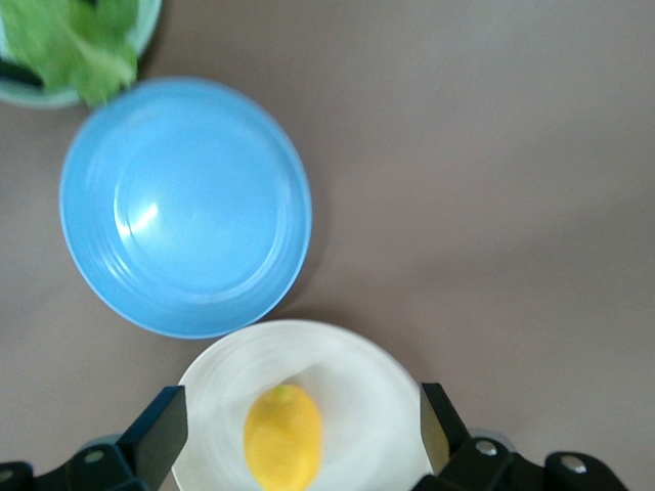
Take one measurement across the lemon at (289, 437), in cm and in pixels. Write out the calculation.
Physical size ≈ 5.8 cm
Opposite edges: (244, 437), (320, 437)
Size in the image = 320 − 244 = 76 px
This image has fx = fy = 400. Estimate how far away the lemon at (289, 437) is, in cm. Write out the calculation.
Distance from the camera = focal length × physical size ÷ size in the image = 400 × 5.8 ÷ 76 = 30.5 cm
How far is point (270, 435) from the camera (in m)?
0.290
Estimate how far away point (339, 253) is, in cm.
32.0
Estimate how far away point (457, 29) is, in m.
0.285
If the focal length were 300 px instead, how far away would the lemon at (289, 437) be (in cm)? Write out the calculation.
Distance from the camera = focal length × physical size ÷ size in the image = 300 × 5.8 ÷ 76 = 22.9 cm
